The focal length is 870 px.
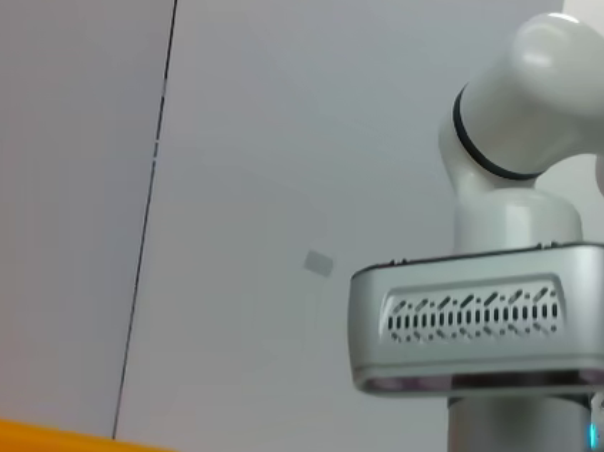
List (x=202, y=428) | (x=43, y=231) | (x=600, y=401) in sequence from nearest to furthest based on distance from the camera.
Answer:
(x=43, y=231) → (x=202, y=428) → (x=600, y=401)

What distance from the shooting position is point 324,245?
0.889 metres

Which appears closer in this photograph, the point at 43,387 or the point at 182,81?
the point at 43,387

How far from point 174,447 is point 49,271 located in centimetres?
25.4

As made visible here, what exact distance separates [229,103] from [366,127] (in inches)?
5.90

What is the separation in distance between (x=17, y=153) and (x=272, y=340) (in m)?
0.321

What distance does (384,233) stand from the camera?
874 mm

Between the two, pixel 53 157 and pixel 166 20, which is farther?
pixel 166 20

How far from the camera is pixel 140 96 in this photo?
905mm

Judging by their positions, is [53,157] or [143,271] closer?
[53,157]

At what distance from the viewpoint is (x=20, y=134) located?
718mm

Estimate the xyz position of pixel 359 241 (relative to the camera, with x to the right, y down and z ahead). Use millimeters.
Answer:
(58, 16, 881)

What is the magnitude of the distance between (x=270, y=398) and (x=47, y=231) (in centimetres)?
28.5

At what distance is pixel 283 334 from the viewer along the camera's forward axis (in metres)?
0.894

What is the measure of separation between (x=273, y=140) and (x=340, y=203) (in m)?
0.098

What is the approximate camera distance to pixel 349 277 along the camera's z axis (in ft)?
2.887

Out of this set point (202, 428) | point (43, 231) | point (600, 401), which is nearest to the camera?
point (43, 231)

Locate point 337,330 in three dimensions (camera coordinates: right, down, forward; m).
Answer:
(0.036, 0.106, 0.879)

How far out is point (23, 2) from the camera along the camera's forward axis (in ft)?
2.310

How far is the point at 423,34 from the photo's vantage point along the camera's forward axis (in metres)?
0.880

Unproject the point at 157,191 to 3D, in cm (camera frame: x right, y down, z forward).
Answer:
(-15.4, -3.6, 93.9)

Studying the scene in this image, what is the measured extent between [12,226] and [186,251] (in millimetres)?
238

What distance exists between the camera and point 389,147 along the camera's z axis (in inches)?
34.65
